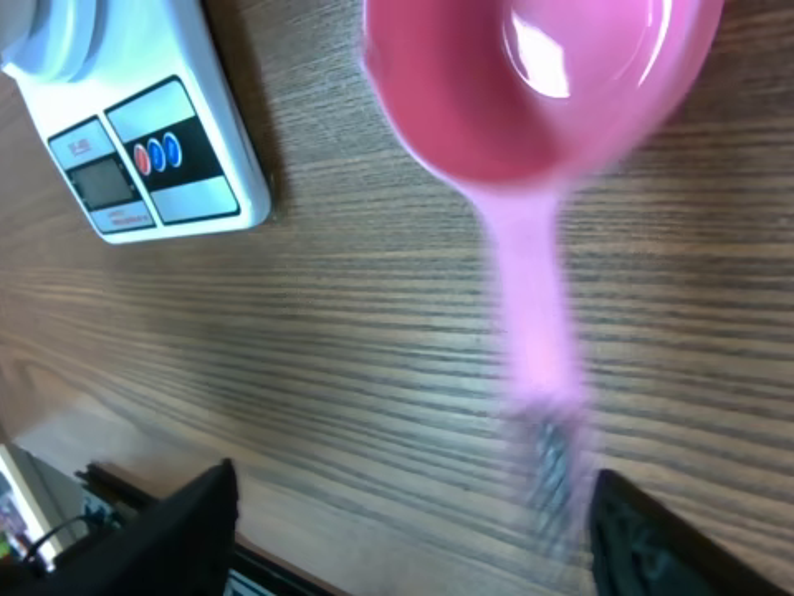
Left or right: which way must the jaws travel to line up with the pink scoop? Should be right.
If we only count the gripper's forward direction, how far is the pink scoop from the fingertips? 3.0 inches from the fingertips.
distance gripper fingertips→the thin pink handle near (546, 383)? It measures 3.7 inches.
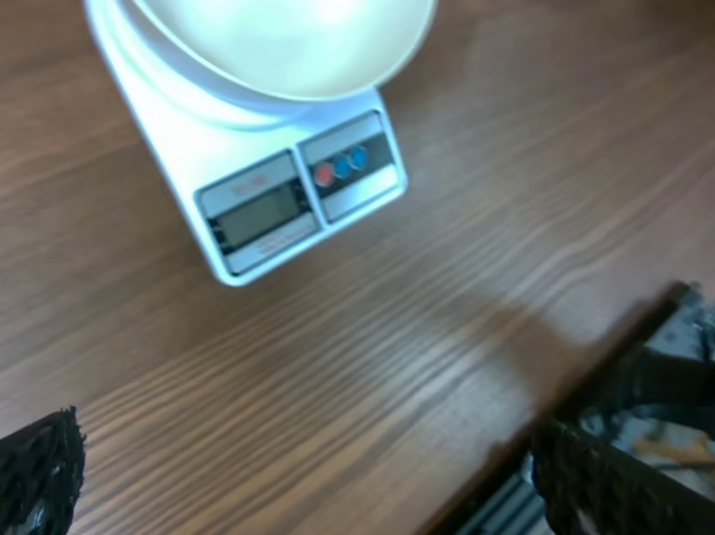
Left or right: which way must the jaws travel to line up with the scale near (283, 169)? Should be left.
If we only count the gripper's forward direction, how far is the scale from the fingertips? 8.6 inches from the fingertips.
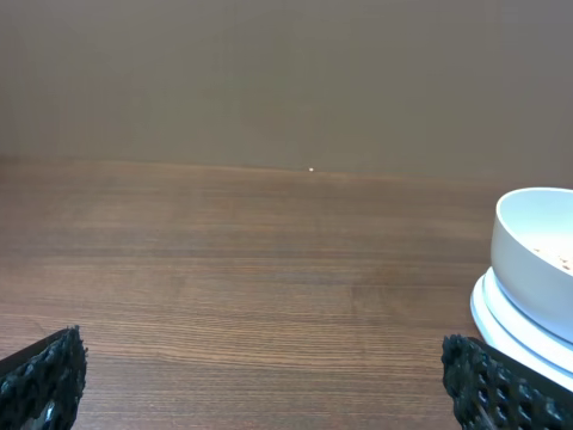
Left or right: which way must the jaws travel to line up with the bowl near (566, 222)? Should be right.
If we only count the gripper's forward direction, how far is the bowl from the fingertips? 9.9 inches from the fingertips.
